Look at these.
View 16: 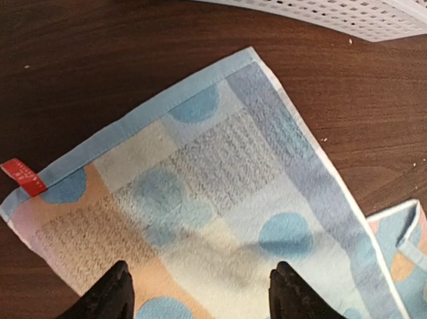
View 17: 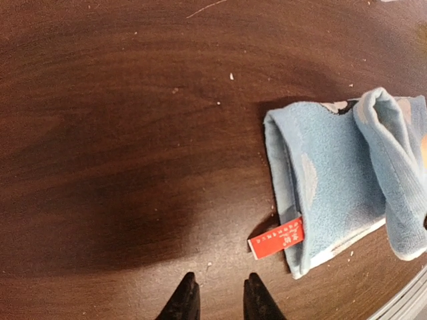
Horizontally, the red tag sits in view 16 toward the left.
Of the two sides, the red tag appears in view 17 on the right.
